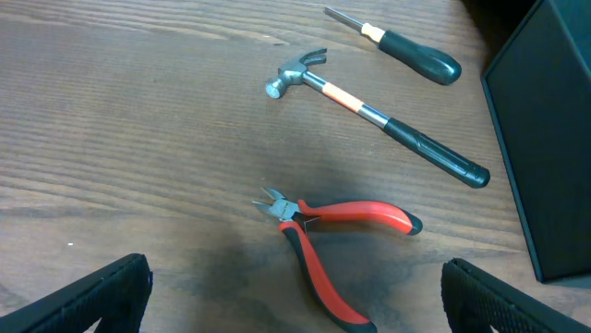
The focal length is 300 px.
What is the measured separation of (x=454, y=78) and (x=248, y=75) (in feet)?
0.585

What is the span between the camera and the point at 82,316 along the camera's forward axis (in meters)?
0.067

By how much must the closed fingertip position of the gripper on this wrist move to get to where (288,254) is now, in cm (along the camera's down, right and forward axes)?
(2.2, -0.5, 9.5)

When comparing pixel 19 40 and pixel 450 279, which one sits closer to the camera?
pixel 450 279

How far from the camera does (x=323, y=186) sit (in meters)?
0.214

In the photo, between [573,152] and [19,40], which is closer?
[573,152]

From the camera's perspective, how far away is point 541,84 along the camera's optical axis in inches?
8.04

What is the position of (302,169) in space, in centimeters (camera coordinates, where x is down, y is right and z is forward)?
(0.2, 0.3, 22.0)

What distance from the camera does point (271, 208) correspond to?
0.657 ft

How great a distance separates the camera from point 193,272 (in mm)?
183

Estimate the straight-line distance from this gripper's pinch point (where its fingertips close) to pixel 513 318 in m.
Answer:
0.057

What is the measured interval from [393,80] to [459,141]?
7.8 cm

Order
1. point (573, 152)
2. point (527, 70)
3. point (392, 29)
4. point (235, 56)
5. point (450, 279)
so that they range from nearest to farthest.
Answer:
point (450, 279), point (573, 152), point (527, 70), point (235, 56), point (392, 29)

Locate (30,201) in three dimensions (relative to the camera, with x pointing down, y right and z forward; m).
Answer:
(0.023, -0.184, 0.203)

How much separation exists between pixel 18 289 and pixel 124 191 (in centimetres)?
7.8

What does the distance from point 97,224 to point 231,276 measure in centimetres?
9.7

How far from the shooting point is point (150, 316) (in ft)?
0.560

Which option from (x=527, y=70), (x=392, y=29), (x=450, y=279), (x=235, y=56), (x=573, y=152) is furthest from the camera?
(x=392, y=29)

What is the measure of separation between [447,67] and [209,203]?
0.223 metres

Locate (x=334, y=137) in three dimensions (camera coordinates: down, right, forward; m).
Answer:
(-0.023, 0.028, 0.235)

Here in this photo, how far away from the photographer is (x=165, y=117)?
0.790 feet

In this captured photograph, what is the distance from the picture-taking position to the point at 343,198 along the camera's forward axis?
0.688 ft

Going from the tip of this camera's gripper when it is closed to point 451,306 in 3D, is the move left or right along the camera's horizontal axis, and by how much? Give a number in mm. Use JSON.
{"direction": "right", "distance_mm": 47}

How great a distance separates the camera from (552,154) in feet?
0.622

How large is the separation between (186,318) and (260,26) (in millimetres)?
263

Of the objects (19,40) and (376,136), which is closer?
(376,136)

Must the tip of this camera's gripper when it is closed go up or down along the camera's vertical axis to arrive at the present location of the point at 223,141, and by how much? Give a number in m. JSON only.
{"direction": "up", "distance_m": 0.053}
